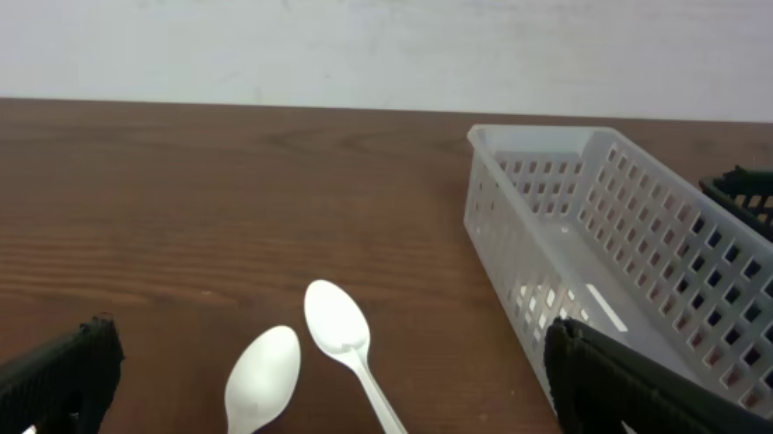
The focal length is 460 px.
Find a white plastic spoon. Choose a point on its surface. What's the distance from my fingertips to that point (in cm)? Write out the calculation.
Where the fingertips would meet: at (323, 343), depth ≈ 9.5 cm
White plastic spoon: at (261, 384), depth ≈ 25.3 cm
Forward = object depth - fingertip depth = 25.3 - 9.5 = 15.8 cm
Right of the fingertips ≈ -3.6 cm
Down from the fingertips ≈ 7.9 cm
Distance = sqrt(forward^2 + right^2 + down^2) = sqrt(15.8^2 + (-3.6)^2 + 7.9^2) = 18.0 cm
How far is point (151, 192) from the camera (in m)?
0.425
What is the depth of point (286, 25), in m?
0.549
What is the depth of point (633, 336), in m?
0.296
